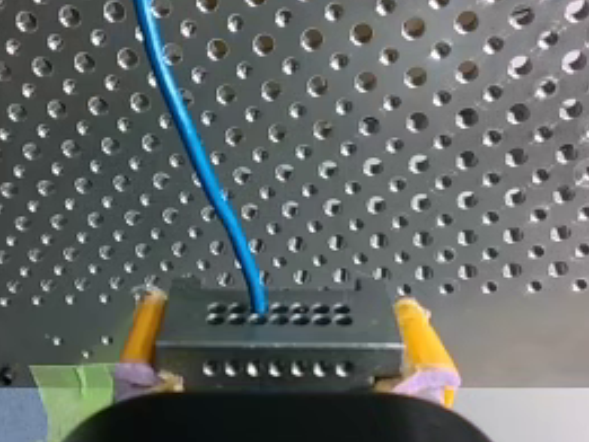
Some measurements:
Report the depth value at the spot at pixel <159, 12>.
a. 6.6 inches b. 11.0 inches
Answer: b. 11.0 inches
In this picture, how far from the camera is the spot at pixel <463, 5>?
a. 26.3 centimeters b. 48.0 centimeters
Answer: a. 26.3 centimeters
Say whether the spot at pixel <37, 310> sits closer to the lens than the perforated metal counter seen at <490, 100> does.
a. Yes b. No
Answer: b. No
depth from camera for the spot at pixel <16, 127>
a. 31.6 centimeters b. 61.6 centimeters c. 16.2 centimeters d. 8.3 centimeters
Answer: a. 31.6 centimeters
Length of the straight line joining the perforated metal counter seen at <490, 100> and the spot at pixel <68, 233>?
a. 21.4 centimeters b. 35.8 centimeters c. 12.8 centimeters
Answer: a. 21.4 centimeters
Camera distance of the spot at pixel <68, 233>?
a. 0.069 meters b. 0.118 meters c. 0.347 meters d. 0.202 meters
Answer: c. 0.347 meters
